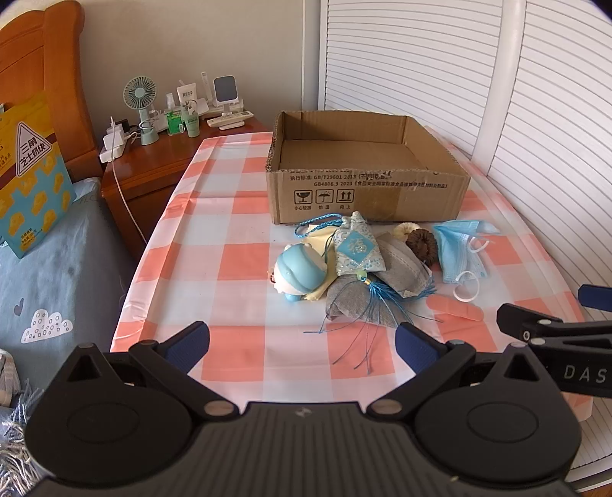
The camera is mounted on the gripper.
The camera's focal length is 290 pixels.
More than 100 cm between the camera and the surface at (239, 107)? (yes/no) no
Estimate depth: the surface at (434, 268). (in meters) approx. 0.301 m
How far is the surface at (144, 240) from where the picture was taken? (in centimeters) approx. 66.9 cm
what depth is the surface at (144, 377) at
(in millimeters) approx. 72 mm
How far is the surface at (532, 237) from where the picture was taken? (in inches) approx. 13.1 in
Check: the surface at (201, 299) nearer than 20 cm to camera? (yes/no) no
